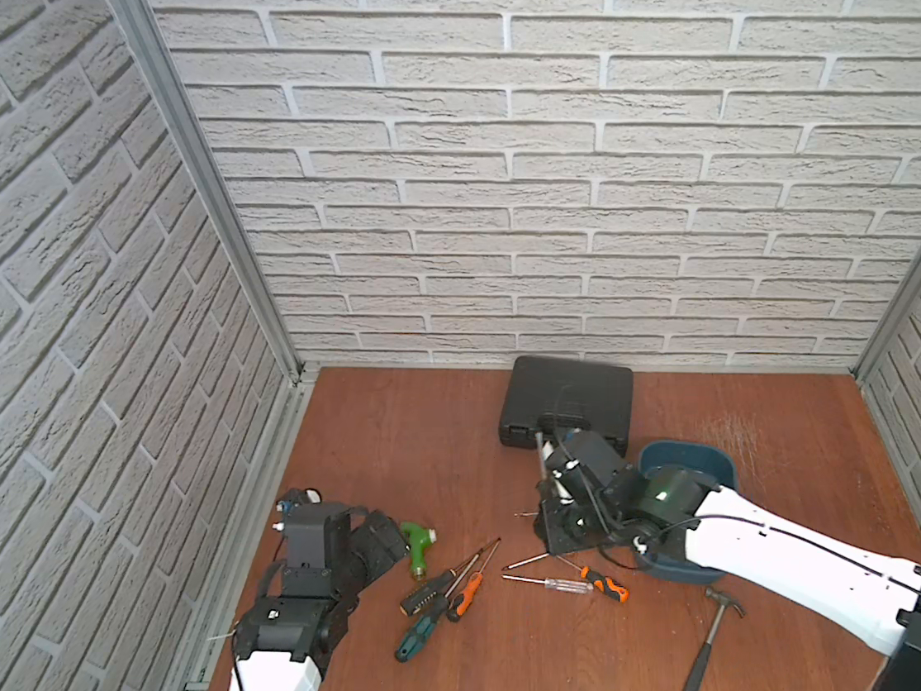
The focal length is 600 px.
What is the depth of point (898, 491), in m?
1.056
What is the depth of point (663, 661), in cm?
86.7
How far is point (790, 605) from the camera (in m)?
0.922
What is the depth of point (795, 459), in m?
1.095
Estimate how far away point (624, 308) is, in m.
1.161
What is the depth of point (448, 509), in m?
1.026
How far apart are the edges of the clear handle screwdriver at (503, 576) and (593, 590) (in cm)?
14.3
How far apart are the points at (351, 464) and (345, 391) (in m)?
0.182
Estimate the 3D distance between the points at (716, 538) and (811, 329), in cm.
82.5
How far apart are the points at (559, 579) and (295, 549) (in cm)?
44.9
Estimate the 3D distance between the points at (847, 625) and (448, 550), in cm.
63.0
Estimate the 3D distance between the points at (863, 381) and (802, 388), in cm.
15.0
